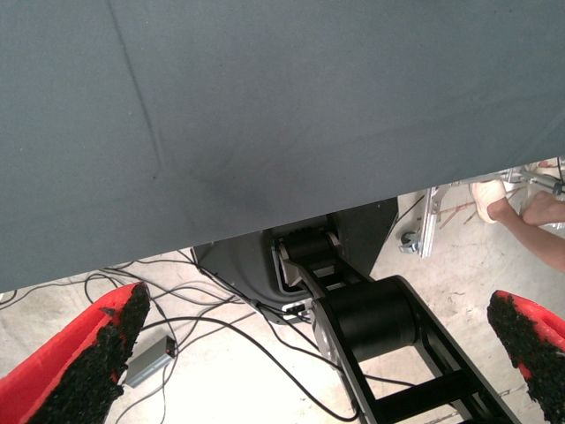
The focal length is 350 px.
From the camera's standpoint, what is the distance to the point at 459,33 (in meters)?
0.276

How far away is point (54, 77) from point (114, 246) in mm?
128

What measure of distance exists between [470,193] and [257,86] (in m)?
1.555

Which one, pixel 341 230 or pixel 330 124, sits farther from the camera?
pixel 341 230

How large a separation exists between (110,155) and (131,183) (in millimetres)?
24

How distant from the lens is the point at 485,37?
28.3 centimetres

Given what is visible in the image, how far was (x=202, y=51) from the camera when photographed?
23.4 centimetres

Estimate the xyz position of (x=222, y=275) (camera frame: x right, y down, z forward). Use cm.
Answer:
(-19.0, 17.0, 100.1)

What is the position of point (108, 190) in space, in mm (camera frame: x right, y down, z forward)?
(-134, -20, 256)

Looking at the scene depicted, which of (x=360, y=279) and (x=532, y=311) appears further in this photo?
(x=360, y=279)

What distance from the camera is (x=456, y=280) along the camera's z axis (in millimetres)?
1738

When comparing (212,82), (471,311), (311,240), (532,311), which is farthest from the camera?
(471,311)

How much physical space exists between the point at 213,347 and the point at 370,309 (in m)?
1.131

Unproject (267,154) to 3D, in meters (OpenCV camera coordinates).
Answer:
(-0.016, -0.050, 0.278)

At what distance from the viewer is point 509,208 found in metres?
1.523

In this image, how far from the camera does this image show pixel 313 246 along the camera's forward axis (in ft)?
3.160

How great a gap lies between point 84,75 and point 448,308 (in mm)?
1931

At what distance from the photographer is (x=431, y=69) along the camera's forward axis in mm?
283

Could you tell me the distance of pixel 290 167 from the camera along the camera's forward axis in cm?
28.7

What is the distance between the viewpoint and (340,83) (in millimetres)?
269

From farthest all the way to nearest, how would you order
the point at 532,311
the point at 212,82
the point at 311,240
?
1. the point at 311,240
2. the point at 212,82
3. the point at 532,311

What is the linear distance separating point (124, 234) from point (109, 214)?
0.068ft

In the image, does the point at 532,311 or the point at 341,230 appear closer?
the point at 532,311
